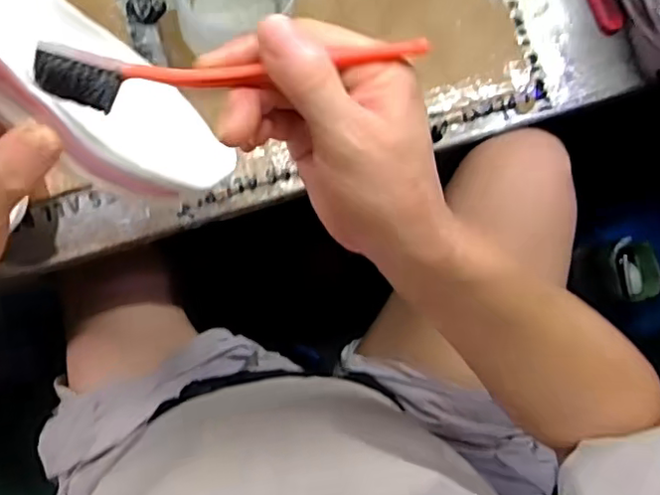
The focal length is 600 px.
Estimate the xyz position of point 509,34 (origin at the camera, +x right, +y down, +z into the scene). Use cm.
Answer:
(16.8, -20.0, 56.4)

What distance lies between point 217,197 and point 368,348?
0.744 feet

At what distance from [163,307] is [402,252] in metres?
0.445

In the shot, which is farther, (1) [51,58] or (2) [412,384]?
(2) [412,384]

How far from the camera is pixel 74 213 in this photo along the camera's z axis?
501 mm

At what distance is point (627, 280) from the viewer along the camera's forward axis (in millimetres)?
934

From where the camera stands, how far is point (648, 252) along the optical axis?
0.973 meters

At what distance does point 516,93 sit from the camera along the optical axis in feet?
1.839

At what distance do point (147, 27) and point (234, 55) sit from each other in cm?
30.5

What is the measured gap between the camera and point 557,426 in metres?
0.373

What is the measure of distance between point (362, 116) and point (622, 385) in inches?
9.42

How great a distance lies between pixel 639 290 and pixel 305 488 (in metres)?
0.780

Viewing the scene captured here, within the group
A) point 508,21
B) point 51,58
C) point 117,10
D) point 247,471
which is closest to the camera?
point 51,58

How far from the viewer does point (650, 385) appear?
0.373 metres

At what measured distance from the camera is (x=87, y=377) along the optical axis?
0.631m

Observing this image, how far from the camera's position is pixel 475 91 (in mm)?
551

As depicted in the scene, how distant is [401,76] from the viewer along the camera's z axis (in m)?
0.267

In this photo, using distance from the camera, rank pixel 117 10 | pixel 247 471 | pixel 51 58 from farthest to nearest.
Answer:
1. pixel 117 10
2. pixel 247 471
3. pixel 51 58

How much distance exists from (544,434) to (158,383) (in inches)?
14.38

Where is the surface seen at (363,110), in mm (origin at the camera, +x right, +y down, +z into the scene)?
(14, -59, 259)

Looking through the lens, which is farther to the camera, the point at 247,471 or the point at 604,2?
the point at 604,2

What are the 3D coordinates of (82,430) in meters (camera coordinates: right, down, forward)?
(-0.232, 0.172, 0.565)
